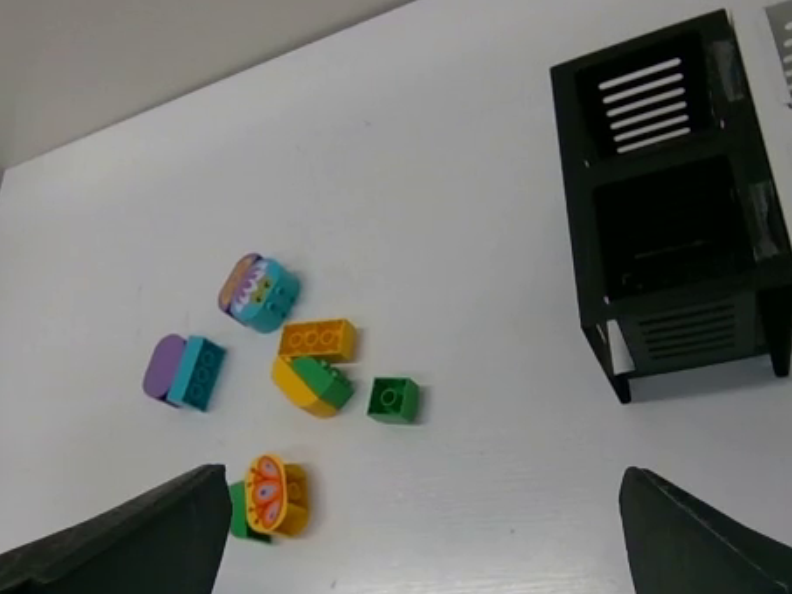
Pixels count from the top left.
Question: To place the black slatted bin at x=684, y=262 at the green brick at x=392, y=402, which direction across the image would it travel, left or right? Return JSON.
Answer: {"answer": "left"}

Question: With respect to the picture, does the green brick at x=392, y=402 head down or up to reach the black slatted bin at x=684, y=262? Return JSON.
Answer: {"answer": "up"}

